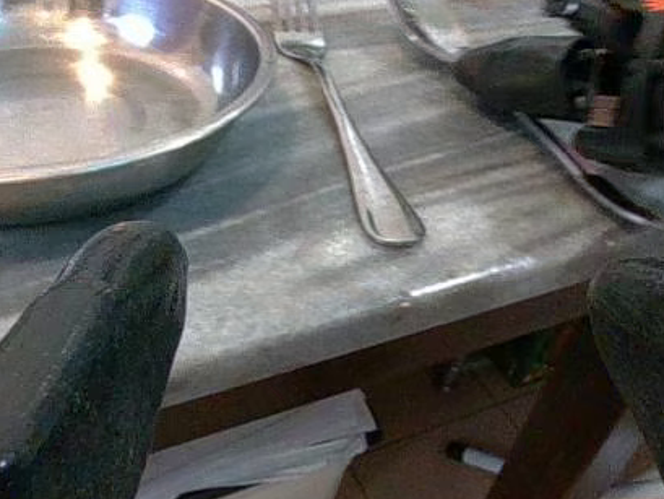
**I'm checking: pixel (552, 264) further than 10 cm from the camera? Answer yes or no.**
yes

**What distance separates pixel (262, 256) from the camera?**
roughly 20.0 cm

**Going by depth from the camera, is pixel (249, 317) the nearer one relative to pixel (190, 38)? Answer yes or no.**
yes

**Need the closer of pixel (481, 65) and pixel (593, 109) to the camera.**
pixel (593, 109)

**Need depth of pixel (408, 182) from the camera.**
roughly 23.8 cm

